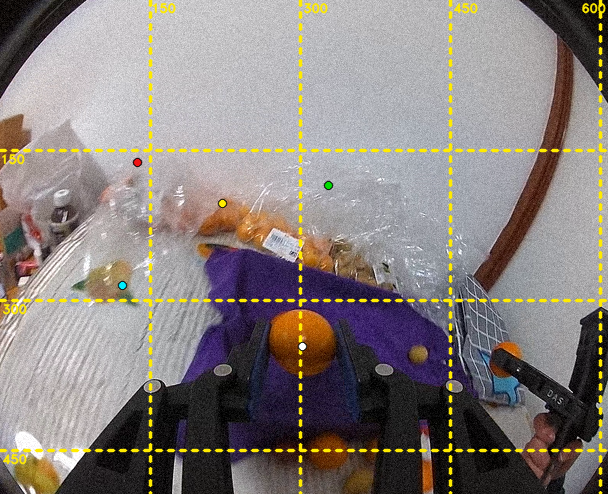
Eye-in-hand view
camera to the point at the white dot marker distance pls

Roughly 99 millimetres

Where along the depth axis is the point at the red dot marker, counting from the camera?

Roughly 264 millimetres

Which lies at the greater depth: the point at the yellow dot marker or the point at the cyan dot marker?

The point at the yellow dot marker

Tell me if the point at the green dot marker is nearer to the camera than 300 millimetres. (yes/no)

No

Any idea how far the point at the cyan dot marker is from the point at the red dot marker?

Roughly 179 millimetres

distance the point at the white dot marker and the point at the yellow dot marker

Roughly 341 millimetres

